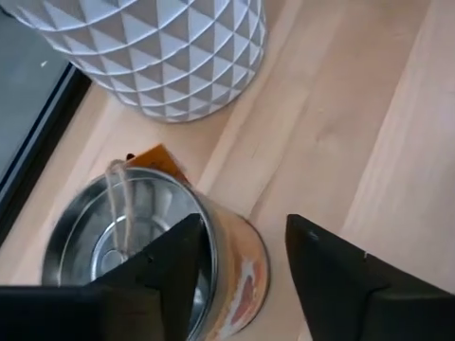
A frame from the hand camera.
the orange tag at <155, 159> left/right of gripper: Left.
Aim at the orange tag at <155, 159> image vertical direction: Up.
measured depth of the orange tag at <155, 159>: 11.7 centimeters.
